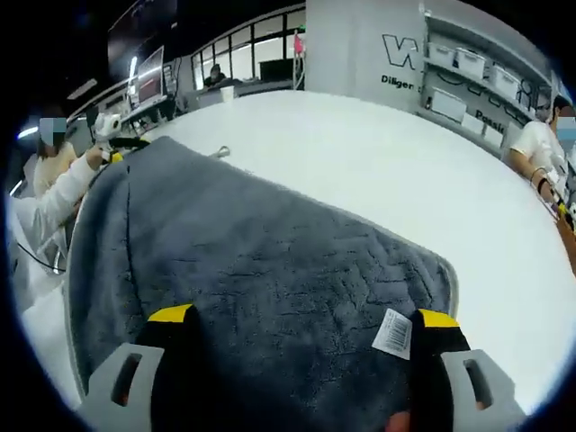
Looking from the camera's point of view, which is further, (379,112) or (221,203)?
(379,112)

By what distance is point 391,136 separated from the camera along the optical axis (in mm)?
373

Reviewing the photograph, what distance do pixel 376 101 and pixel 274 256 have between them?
2770 millimetres

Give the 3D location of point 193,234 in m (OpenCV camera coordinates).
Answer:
(-0.094, 0.009, 0.154)

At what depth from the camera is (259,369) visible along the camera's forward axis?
0.076 meters

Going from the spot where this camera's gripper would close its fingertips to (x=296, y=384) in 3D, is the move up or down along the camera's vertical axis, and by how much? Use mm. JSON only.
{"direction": "down", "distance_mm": 25}

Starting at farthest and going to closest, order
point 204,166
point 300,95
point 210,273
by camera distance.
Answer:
point 300,95
point 204,166
point 210,273

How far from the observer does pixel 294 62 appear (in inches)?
79.56

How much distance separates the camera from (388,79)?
5.647ft

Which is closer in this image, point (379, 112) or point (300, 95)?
point (379, 112)

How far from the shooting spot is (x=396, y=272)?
0.117m

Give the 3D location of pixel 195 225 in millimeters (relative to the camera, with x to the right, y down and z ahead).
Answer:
(-96, 1, 161)

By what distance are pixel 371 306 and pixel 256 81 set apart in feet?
10.493

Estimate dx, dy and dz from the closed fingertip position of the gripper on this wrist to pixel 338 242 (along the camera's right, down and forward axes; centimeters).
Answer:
(1.9, -4.2, 0.9)

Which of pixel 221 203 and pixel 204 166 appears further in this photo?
pixel 204 166

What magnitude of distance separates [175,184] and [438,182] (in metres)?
0.389

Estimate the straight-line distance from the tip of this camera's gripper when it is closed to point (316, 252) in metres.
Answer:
0.036

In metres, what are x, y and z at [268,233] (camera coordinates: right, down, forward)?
(-0.022, 0.007, 0.143)

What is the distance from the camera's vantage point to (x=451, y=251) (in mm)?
147

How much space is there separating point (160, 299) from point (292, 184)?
0.179m

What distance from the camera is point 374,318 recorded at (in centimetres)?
9.5

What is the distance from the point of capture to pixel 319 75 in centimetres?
213.4

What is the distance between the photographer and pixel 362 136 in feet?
1.158

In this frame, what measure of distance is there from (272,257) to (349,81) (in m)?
2.843

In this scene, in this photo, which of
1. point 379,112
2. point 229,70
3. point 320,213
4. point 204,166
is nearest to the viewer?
point 320,213

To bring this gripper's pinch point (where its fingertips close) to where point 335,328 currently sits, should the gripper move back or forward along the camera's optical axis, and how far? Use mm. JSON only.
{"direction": "back", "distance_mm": 35}

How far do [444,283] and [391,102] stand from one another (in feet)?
8.824
